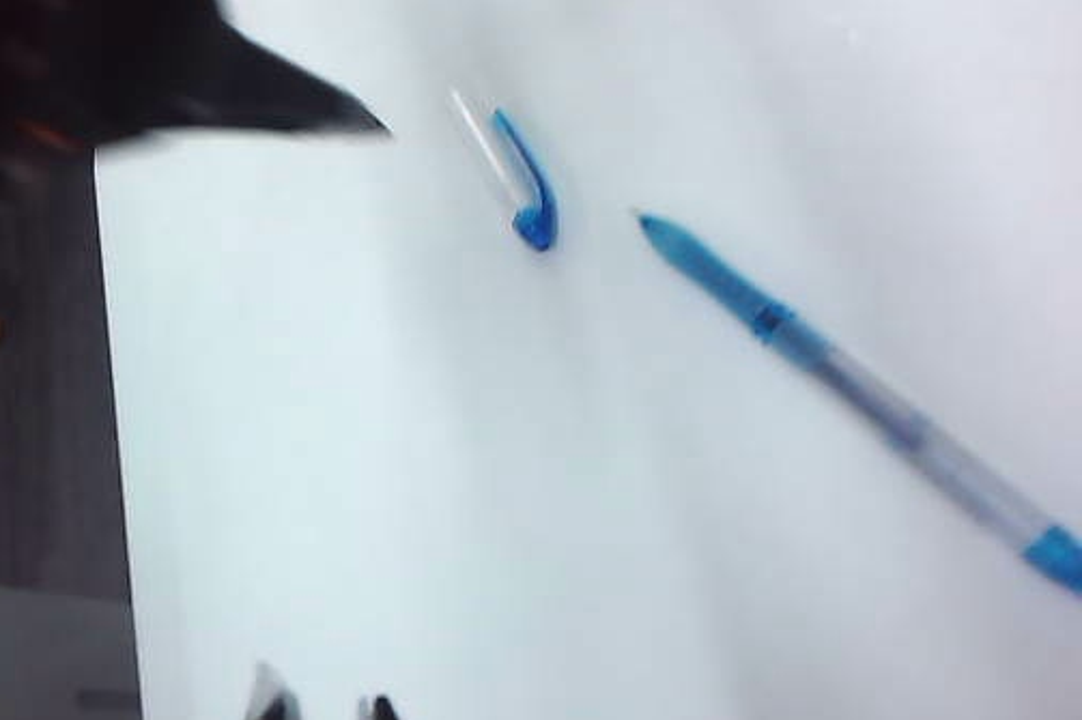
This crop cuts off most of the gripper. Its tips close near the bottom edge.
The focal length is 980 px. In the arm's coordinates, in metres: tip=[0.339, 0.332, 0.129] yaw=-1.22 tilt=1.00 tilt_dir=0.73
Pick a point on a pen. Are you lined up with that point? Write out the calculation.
Pen: pixel (960, 476)
Spot straight below the gripper: (733, 709)
Gap right in the image ≈ 0.054 m
Gap up in the image ≈ 0.049 m
Image right, in the arm's axes = (cos(yaw), sin(yaw)) = (cos(-1.22), sin(-1.22)) = (0.344, -0.939)
Image up, in the arm's axes = (-sin(yaw), cos(yaw)) = (0.939, 0.344)
Move = gap right · image right + gap up · image up = 0.054 · (0.344, -0.939) + 0.049 · (0.939, 0.344) = (0.065, -0.034) m
Goal = tip + move = (0.339, 0.332) + (0.065, -0.034) = (0.404, 0.298) m
Length of the move = √(0.065² + (-0.034)²) = 0.073 m
Lined up (within 0.02 m)? 0.073 ≥ 0.02, so no
